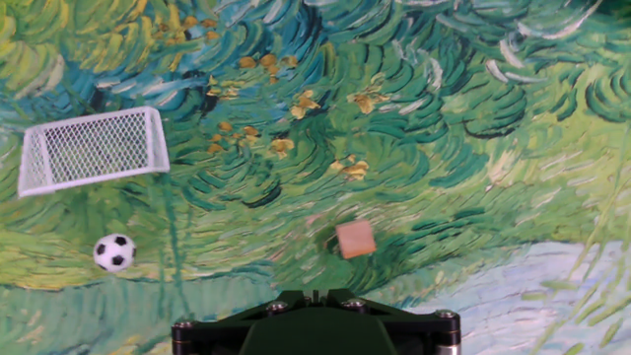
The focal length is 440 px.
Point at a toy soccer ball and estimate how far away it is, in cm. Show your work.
Pixel: (114, 248)
Edges: (114, 234), (114, 272)
Apparent size = 272 - 234 = 38 px
Real size: about 3.5 cm
Distance from the camera = focal length * real size / apparent size = 440 * 3.5 / 38 = 40.5 cm
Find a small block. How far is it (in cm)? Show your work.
Pixel: (356, 238)
Edges: (351, 222), (360, 255)
Apparent size = sqrt((360 - 351)^2 + (255 - 222)^2) = 34 px
Real size: about 3.1 cm
Distance from the camera = focal length * real size / apparent size = 440 * 3.1 / 34 = 40.1 cm
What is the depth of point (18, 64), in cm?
43.0
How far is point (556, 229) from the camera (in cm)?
45.8
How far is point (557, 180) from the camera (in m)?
0.459
